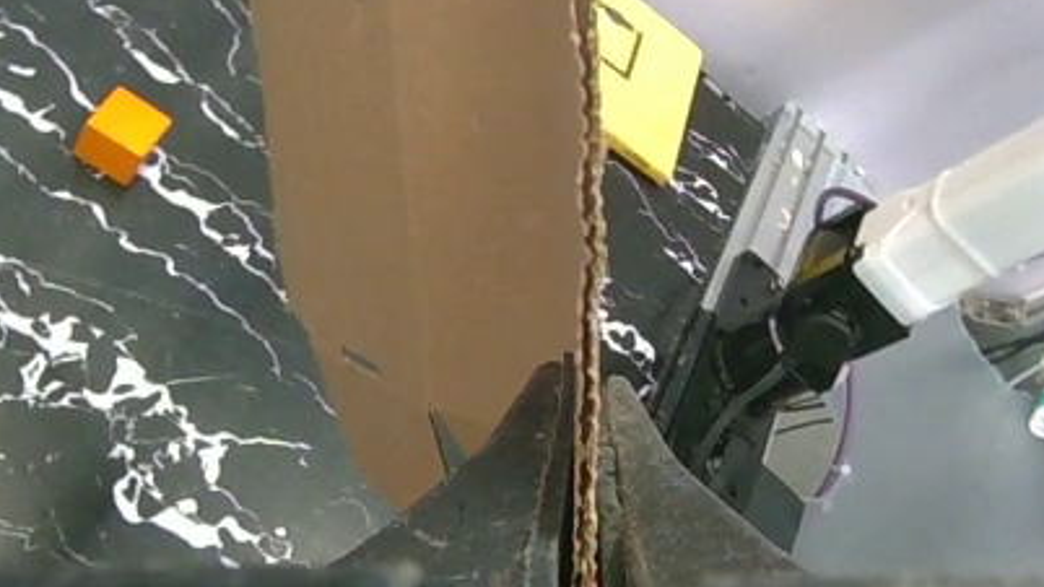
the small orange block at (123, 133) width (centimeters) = 3
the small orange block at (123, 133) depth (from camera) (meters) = 0.47
